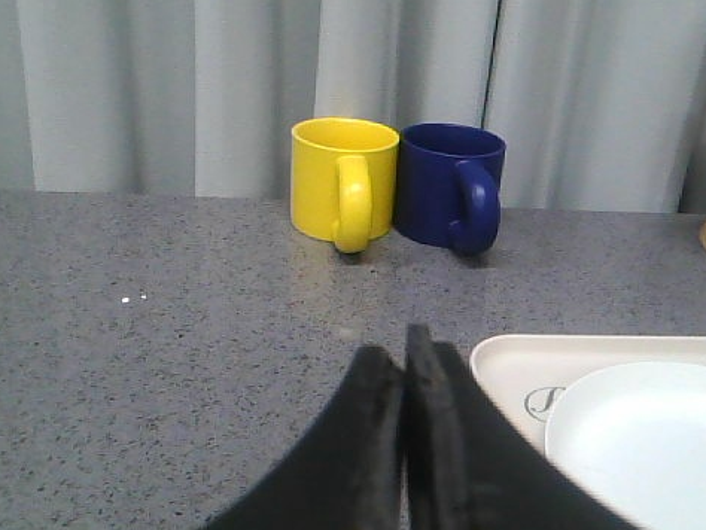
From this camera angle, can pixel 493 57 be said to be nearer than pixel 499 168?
No

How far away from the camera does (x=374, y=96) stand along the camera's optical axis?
2.108 ft

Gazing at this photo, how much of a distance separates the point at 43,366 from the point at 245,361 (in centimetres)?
11.2

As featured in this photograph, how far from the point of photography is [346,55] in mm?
621

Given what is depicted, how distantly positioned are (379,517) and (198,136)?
2.004 feet

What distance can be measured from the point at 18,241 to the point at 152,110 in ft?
0.569

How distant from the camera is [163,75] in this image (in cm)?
66.1

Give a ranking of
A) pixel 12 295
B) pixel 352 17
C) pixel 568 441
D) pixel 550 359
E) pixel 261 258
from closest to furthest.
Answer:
1. pixel 568 441
2. pixel 550 359
3. pixel 12 295
4. pixel 261 258
5. pixel 352 17

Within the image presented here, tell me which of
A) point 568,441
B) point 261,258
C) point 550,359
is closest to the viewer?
point 568,441

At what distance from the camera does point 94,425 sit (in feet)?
1.290

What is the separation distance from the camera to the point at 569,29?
2.018ft

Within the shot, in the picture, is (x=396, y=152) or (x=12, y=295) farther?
(x=396, y=152)

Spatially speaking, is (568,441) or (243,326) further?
(243,326)

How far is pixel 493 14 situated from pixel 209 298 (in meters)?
0.333

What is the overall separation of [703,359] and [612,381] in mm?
94

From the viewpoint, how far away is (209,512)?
34.3 cm

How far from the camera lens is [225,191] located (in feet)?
2.222

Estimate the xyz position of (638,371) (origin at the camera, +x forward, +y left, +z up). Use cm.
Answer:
(42.3, -16.7, -6.2)

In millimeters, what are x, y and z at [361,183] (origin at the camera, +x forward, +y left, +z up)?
(546, -6, 61)

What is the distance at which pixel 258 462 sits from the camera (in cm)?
37.2

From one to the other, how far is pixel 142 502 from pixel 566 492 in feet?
1.016

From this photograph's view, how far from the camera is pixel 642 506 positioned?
0.353 metres

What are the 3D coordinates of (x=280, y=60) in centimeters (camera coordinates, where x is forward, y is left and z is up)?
(64.7, 6.4, 18.2)
